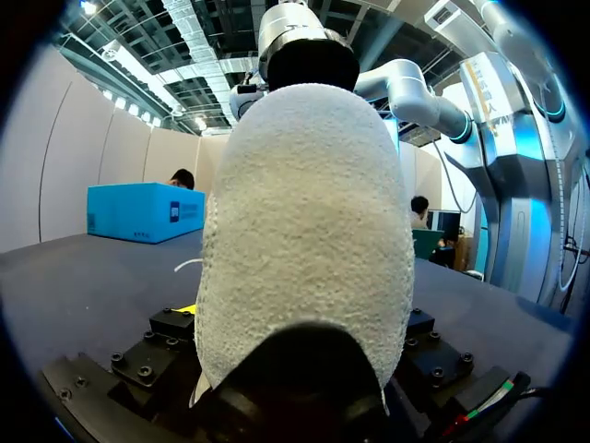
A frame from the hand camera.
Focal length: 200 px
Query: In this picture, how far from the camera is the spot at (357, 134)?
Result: 2.1 inches
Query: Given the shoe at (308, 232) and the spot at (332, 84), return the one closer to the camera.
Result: The shoe at (308, 232)
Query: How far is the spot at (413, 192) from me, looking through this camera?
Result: 85.6 inches
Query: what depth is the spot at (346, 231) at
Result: 1.8 inches
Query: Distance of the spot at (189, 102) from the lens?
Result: 163.4 inches
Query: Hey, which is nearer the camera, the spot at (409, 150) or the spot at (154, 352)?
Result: The spot at (154, 352)
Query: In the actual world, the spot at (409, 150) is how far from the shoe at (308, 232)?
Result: 109.4 inches
